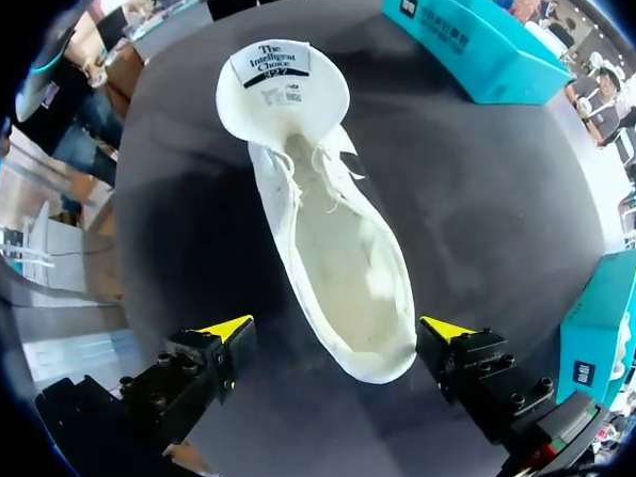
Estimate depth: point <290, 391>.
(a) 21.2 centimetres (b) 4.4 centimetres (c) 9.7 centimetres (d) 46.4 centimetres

a

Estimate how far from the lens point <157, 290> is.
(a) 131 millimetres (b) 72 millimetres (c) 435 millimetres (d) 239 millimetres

d

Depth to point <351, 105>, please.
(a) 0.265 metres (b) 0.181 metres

a

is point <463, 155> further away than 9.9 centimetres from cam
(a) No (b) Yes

b

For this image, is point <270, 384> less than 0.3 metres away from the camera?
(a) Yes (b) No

a

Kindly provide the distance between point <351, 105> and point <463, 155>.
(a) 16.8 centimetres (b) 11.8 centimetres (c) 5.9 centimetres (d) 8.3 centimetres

a

